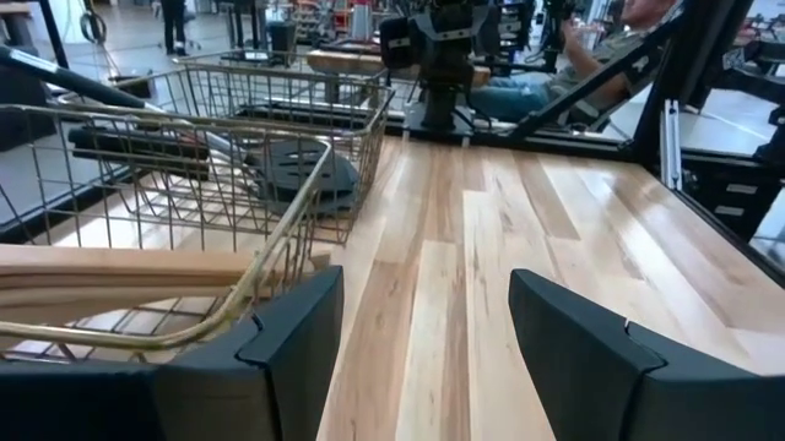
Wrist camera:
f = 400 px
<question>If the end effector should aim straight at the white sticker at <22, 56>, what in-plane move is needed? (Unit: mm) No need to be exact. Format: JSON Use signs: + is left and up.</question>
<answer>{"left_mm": 336, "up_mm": 75}</answer>
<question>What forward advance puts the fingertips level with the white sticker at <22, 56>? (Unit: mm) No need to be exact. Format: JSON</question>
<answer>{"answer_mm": 274}</answer>
